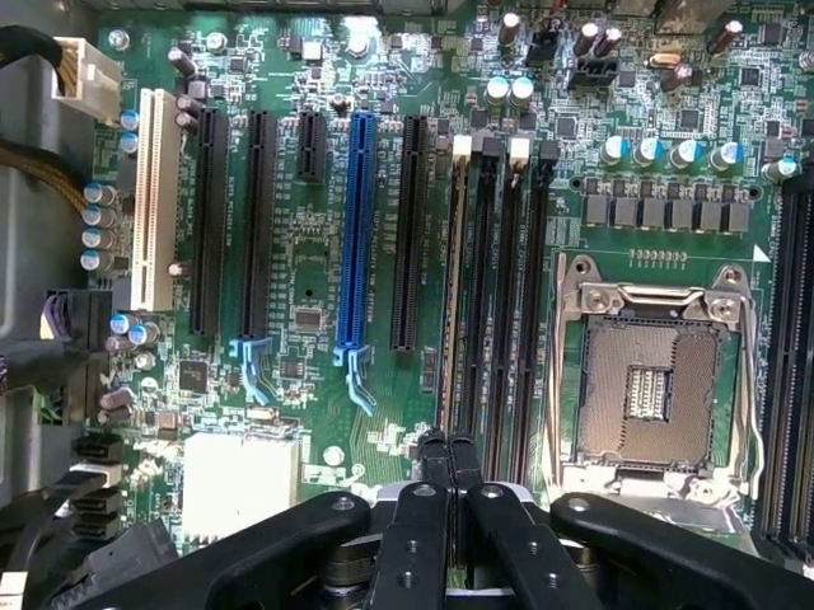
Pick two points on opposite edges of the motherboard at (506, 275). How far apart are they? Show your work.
Real size ≈ 27.3 cm
Endpoints: (90, 275), (776, 275)
Size in the image = 776 − 90 = 686 px
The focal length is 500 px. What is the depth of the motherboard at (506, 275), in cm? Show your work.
Depth = focal length × real size / size in the image = 500 × 27.3 / 686 = 19.9 cm
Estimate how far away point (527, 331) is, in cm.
19.3
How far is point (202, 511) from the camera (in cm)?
20.1
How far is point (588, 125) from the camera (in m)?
0.192
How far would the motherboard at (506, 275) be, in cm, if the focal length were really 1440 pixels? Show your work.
Depth = focal length × real size / size in the image = 1440 × 27.3 / 686 = 57.3 cm
